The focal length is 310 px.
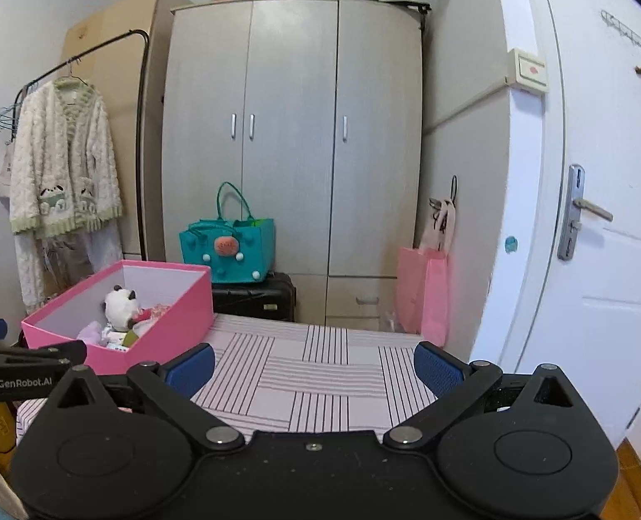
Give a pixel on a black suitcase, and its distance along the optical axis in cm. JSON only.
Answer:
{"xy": [254, 299], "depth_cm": 105.6}

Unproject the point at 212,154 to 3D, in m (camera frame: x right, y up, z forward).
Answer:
(-0.421, 0.421, 1.119)

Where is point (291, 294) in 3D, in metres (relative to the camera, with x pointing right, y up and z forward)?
(-0.104, -0.121, 1.099)

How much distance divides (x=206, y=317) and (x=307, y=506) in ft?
1.703

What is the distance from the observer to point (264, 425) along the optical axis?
327mm

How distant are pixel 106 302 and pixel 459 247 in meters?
0.848

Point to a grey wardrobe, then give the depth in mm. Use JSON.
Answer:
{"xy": [291, 133], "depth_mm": 1114}

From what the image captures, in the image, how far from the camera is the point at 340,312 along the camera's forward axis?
1337mm

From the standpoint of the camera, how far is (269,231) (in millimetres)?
1132

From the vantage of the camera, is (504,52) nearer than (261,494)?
No

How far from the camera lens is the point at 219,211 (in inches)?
46.02

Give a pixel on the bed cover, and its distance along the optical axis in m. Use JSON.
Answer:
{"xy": [316, 374], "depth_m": 0.437}

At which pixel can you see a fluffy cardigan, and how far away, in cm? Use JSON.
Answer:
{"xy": [63, 162], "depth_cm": 85.0}

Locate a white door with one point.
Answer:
(600, 220)

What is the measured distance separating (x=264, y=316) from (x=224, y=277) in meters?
0.199

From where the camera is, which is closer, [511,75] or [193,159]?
[511,75]

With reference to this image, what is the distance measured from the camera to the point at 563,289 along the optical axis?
576 mm

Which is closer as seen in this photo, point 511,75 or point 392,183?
point 511,75

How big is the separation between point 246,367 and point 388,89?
1119 millimetres

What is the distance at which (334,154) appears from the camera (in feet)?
3.759

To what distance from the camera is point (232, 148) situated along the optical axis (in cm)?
111.9

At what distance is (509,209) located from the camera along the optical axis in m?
0.561

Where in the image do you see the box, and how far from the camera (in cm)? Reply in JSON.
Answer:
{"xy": [167, 324], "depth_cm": 35.1}
